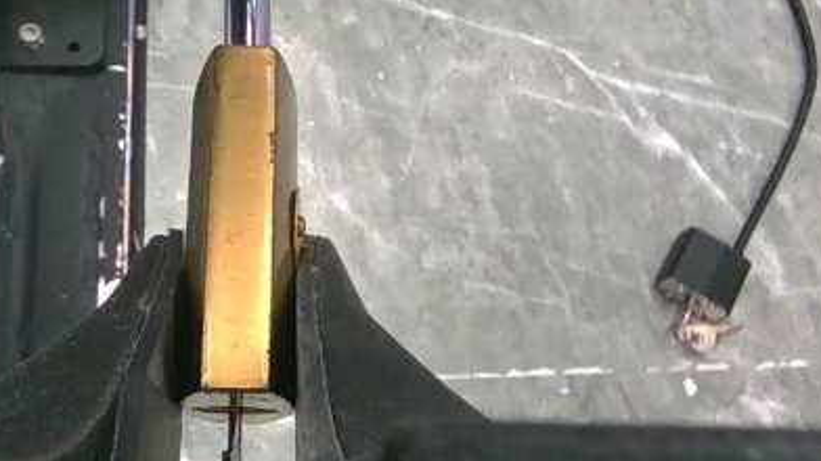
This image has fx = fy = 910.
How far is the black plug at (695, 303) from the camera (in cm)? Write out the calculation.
Real size ≈ 4.8 cm
Opposite edges: (677, 337), (726, 246)
Size in the image = √((726 − 677)² + (337 − 246)²) = 103 px
Depth = focal length × real size ÷ size in the image = 910 × 4.8 ÷ 103 = 42.4 cm
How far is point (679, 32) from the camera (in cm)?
48.4
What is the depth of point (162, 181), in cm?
43.6
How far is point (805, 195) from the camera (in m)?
0.460
